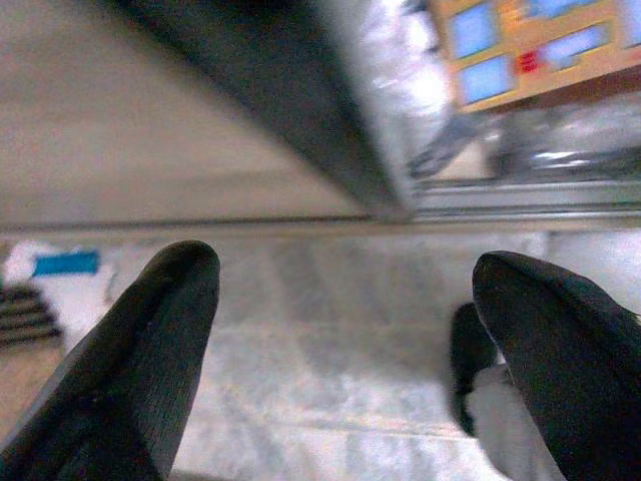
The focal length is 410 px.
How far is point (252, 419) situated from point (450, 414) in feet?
1.078

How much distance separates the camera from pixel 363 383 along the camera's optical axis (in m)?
0.643

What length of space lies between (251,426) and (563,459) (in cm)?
71.2

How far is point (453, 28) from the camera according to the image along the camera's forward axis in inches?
9.55

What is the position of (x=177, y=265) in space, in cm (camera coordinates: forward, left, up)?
(8.5, 3.0, -0.5)

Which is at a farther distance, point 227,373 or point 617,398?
point 227,373

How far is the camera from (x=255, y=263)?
26.72 inches

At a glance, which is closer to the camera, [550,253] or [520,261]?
[520,261]

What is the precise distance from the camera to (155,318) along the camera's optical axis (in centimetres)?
6.7

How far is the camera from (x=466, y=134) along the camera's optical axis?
343 millimetres

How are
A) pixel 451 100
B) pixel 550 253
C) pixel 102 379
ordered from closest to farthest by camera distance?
pixel 102 379, pixel 451 100, pixel 550 253

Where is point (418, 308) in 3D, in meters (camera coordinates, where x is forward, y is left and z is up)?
(0.612, -0.143, -0.102)

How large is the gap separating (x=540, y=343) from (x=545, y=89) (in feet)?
0.697

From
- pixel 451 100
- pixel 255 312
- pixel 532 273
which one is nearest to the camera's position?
pixel 532 273

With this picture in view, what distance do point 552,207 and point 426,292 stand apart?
0.681 ft

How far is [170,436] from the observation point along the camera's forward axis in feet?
0.241

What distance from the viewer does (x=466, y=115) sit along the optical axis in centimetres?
29.7

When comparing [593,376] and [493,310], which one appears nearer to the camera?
[593,376]

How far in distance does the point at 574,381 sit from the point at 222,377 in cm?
71.4

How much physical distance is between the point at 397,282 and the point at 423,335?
88 mm

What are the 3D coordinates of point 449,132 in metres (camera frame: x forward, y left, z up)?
(0.323, -0.100, 0.085)

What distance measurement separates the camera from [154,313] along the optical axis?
0.224 ft

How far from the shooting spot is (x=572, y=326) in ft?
0.222
